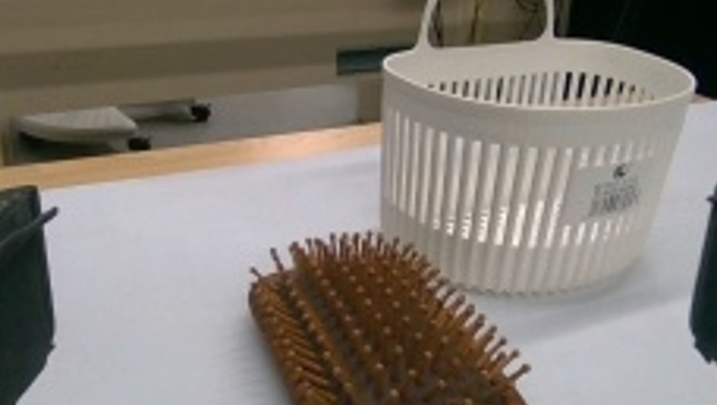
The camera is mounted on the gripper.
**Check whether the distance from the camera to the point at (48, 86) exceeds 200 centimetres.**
No

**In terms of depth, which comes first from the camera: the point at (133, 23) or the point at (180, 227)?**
The closer one is the point at (180, 227).

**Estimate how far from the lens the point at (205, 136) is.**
210 centimetres.

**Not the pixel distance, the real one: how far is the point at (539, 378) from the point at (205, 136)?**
Just about 191 centimetres.

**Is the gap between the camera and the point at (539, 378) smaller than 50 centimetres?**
Yes

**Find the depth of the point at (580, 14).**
Approximately 154 centimetres.

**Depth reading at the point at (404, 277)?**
That's 31 centimetres.

